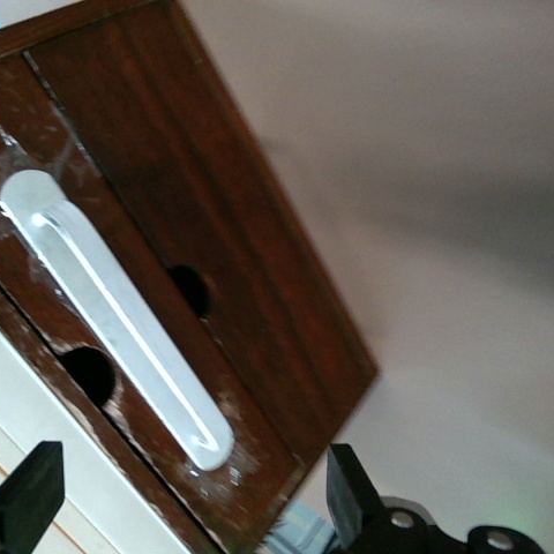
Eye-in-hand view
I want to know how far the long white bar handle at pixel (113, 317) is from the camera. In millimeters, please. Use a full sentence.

From where the picture was taken, the long white bar handle at pixel (113, 317) is about 258mm away.

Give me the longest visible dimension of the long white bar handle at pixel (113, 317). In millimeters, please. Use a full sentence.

The estimated length of the long white bar handle at pixel (113, 317) is 214mm.

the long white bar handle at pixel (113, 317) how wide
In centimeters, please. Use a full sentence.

The span of the long white bar handle at pixel (113, 317) from edge to edge is 3cm.

